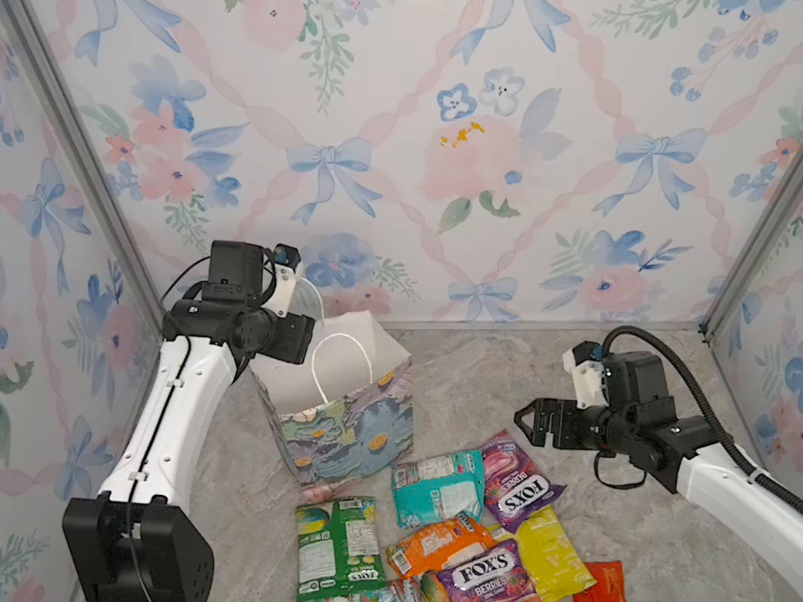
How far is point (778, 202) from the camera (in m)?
1.015
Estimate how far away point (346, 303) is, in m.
1.222
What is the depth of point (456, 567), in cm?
85.4
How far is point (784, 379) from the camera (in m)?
1.045
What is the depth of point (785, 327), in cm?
104.3
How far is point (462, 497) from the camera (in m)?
0.923
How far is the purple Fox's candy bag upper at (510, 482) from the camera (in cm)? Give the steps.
Edge pixels: (480, 452), (540, 512)
Actual size ~ 13.8 cm
Size in pixels = sqrt((540 - 480)**2 + (512 - 452)**2) = 85 px
Focal length ~ 570 px
Distance = focal length * actual size / size in pixels = 570 * 13.8 / 85 = 92.5 cm
